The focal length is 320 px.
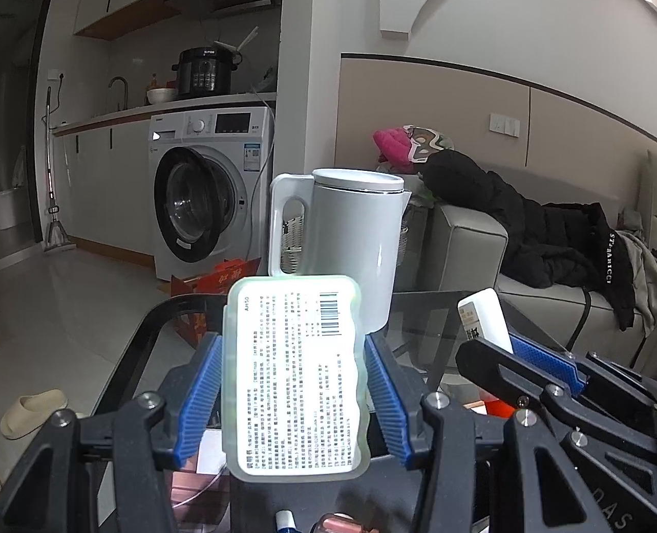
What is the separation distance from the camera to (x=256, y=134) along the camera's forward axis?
1071 millimetres

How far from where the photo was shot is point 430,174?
1058 mm

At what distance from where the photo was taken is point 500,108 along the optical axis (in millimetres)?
1288

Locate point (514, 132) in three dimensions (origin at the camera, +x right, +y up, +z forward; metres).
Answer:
(0.977, 0.671, 1.307)

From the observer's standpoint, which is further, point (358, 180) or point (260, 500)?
point (358, 180)

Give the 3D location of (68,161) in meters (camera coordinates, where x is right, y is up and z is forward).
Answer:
(-1.720, 0.701, 1.480)

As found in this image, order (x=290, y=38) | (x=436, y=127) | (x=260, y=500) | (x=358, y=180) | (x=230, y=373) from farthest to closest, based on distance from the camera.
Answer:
(x=436, y=127) > (x=290, y=38) > (x=358, y=180) > (x=260, y=500) > (x=230, y=373)

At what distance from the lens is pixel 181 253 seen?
121.4 centimetres

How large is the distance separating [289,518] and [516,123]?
175.8 centimetres

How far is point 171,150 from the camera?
1.073m

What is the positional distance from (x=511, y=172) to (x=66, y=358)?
2.125m

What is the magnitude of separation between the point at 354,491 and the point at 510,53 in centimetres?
188.7

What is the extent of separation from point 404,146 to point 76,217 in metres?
2.078

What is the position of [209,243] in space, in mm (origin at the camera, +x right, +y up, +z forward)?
(-442, 84, 1115)

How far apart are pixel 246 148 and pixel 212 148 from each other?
14.4 cm

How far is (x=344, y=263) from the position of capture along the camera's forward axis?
415mm

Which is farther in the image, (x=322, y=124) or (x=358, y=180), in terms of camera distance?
(x=322, y=124)

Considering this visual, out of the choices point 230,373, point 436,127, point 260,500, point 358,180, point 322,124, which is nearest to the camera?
point 230,373

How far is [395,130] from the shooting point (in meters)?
1.315

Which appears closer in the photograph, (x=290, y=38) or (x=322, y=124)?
(x=290, y=38)

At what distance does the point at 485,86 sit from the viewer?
50.09 inches

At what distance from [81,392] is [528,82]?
7.619ft

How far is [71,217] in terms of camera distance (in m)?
1.628
